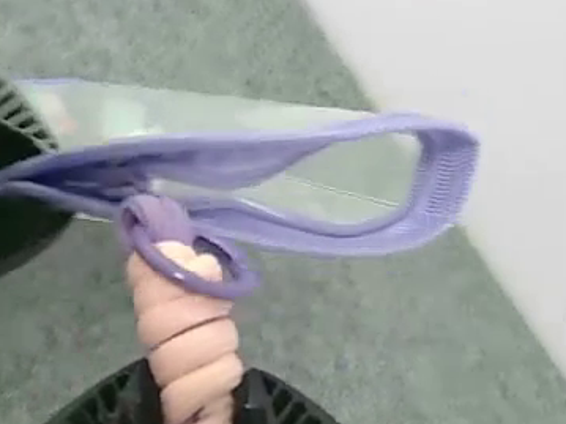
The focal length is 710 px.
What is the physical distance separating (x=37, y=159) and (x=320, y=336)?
27.5 cm

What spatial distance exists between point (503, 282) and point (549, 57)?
0.595 feet

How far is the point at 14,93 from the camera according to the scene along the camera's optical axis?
16.3 centimetres

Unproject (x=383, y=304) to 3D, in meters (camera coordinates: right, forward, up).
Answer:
(0.065, 0.457, -0.060)

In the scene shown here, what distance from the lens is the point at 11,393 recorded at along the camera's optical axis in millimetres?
288

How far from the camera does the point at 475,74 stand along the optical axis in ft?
1.553

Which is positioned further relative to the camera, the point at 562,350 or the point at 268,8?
the point at 562,350

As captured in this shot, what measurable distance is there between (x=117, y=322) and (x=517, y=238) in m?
0.318

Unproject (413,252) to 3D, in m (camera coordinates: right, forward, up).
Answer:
(0.090, 0.494, -0.029)

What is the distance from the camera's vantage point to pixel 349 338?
16.80 inches

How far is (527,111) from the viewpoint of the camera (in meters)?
0.470

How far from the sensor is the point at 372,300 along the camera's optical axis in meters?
0.451

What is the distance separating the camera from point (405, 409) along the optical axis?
44.0 cm

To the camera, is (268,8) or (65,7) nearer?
(65,7)

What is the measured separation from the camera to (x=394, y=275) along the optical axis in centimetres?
47.4

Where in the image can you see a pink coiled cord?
(189, 349)

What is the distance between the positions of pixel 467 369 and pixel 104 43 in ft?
1.045

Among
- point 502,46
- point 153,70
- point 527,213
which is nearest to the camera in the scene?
point 153,70
